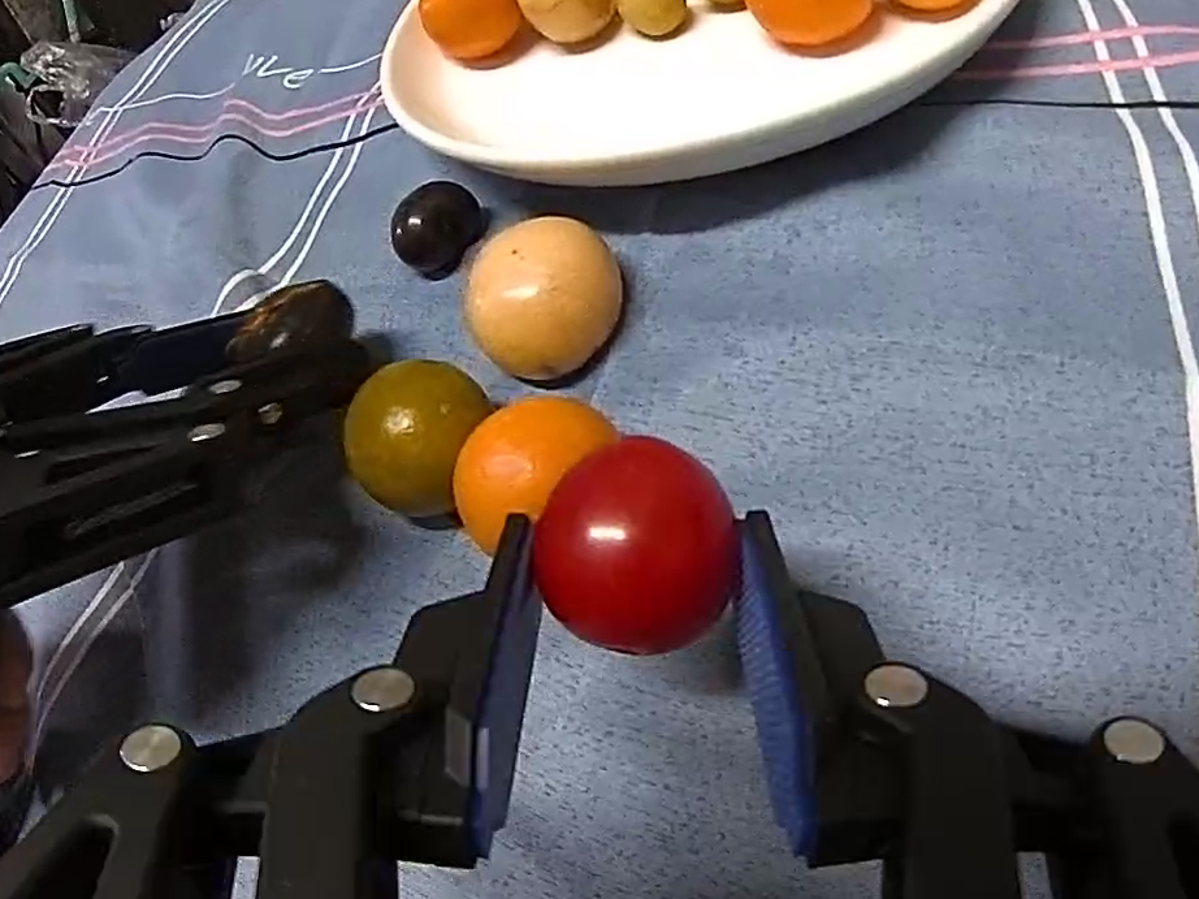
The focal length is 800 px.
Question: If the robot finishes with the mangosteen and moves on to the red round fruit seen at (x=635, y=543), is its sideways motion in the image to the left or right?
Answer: right

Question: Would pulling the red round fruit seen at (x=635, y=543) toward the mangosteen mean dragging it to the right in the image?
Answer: no

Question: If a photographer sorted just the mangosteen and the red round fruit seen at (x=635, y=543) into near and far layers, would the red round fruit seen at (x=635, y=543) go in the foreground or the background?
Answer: the foreground

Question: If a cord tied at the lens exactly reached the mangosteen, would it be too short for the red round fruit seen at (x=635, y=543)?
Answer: no

